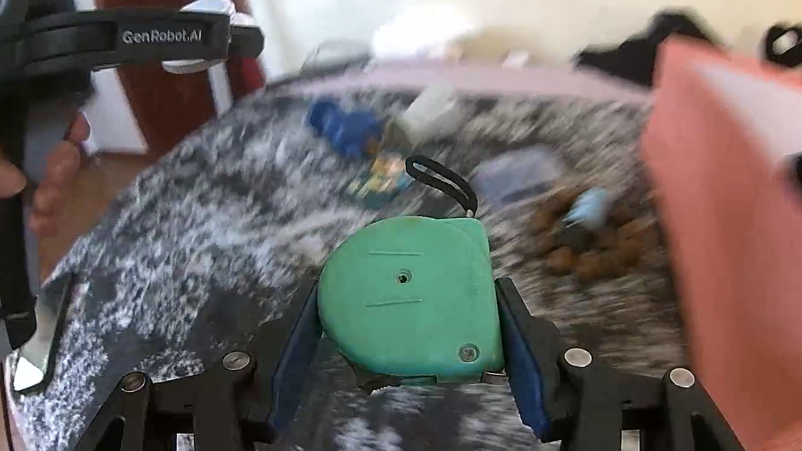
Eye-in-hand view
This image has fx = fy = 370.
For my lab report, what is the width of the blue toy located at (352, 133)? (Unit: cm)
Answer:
Approximately 4.6 cm
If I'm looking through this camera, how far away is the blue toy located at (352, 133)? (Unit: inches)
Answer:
Approximately 15.6 in
